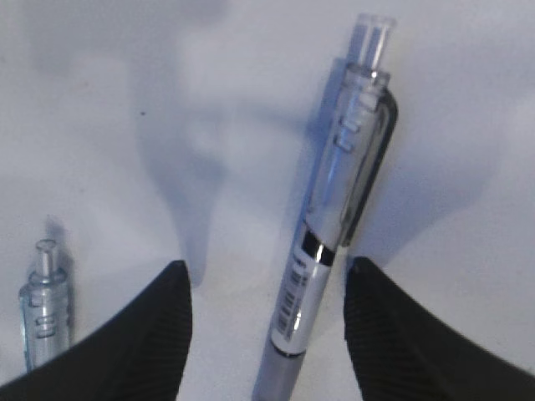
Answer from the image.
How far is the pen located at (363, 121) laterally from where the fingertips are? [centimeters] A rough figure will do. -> Right 2 cm
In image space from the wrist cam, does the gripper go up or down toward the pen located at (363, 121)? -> Up
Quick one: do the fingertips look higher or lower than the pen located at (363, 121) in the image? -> Lower
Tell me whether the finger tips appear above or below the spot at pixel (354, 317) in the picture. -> Above
